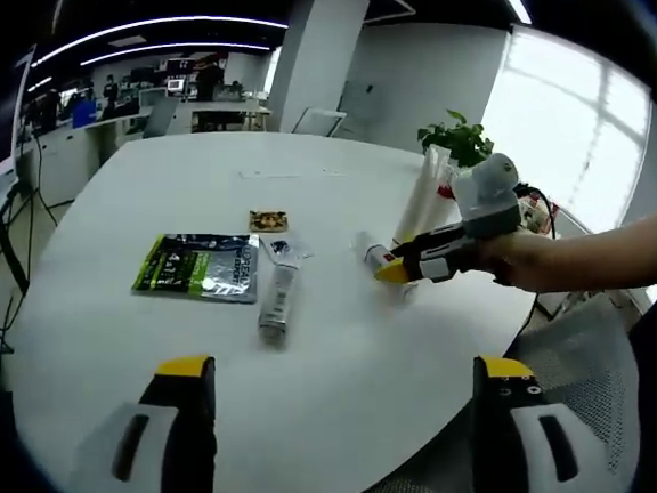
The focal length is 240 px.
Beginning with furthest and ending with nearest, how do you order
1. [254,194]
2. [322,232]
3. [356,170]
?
1. [356,170]
2. [254,194]
3. [322,232]

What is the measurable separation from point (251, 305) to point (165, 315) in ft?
0.32

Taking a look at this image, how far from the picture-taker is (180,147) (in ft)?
2.17

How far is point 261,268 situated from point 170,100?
2.09 m

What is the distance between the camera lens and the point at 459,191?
0.21 m

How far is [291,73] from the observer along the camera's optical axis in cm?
224.3

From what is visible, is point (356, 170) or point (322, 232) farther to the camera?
point (356, 170)

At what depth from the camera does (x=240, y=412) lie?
0.495 ft

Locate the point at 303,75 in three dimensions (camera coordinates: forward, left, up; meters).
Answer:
(2.315, 0.324, 2.009)

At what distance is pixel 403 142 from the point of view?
9.125 feet

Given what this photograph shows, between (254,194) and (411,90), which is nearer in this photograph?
(254,194)

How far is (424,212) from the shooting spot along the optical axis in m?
0.32

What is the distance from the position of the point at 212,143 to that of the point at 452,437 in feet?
3.18

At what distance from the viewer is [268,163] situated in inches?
24.98

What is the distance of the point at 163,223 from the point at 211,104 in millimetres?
2836

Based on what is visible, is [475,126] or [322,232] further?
[475,126]

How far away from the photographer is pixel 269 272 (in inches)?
11.62

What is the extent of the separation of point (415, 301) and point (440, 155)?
0.661 feet

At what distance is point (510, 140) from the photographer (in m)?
1.74

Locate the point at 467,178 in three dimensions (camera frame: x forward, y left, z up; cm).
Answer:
(20.3, -13.6, 6.8)

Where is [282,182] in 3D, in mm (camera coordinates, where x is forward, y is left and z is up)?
(540, 108, 150)

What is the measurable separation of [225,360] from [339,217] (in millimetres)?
329

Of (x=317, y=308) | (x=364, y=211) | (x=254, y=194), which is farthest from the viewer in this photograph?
(x=364, y=211)
